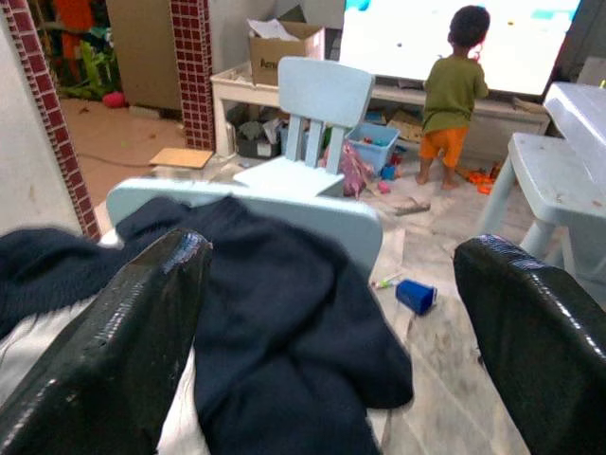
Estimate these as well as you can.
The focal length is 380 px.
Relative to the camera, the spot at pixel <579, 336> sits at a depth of 6 cm.
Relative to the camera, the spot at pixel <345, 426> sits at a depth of 25 cm.
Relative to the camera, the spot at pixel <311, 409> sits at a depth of 25 cm.
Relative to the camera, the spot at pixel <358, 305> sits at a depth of 32 cm.
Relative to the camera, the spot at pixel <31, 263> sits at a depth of 32 cm.
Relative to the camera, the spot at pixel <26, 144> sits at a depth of 108 cm.
